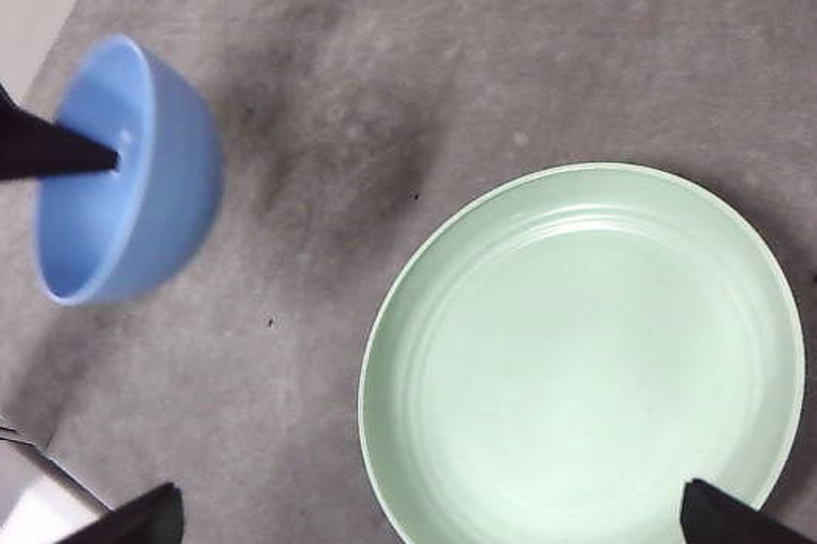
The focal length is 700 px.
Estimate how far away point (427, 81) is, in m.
0.44
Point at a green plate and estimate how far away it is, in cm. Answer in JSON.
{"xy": [583, 349], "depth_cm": 32.2}
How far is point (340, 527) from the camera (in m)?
0.37
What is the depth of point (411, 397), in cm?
35.5
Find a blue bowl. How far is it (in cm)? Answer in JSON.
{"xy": [115, 96], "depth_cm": 36.9}
